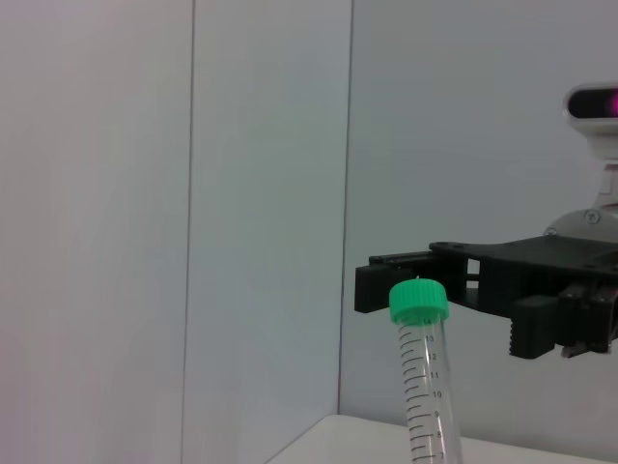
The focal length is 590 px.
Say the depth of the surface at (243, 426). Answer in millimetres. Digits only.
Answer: 651
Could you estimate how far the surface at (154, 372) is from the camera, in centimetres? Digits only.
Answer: 51
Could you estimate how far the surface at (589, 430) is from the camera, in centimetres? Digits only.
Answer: 78
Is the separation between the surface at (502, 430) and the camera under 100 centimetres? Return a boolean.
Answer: True
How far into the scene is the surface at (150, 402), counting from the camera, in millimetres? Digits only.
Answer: 503
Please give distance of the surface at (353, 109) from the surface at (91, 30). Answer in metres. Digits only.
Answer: 0.54
